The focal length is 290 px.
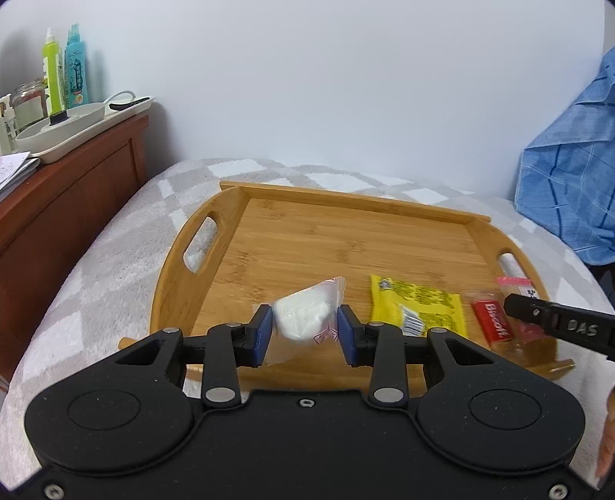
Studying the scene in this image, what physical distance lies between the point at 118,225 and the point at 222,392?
1.240ft

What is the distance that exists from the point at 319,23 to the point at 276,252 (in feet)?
1.370

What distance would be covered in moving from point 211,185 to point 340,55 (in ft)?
1.062

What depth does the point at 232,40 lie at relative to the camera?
1.382 feet

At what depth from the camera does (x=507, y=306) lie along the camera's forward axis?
190 mm

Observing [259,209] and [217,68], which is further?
[217,68]

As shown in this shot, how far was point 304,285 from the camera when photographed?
0.254 metres

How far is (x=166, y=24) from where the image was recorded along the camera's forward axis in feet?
1.267

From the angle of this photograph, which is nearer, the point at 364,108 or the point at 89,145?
the point at 89,145

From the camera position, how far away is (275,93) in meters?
0.488

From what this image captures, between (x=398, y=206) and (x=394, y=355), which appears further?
(x=398, y=206)

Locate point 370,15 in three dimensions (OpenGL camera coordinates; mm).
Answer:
(115, 403, -384)

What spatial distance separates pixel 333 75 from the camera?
1.516 feet

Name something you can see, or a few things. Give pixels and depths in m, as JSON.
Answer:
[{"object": "white snack", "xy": [306, 321], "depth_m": 0.149}, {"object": "yellow packet", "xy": [417, 310], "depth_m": 0.220}, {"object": "wooden cabinet", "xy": [65, 200], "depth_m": 0.275}, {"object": "bamboo tray", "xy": [308, 231], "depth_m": 0.321}, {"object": "red Biscoff packet", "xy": [494, 321], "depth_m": 0.217}, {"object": "white tray", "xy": [77, 123], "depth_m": 0.279}]

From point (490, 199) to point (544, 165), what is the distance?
0.630 feet

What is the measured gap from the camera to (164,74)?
17.83 inches

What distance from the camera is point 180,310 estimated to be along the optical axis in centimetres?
20.5

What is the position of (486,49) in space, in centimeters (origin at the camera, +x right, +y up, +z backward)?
(35.7, 38.3, -38.7)
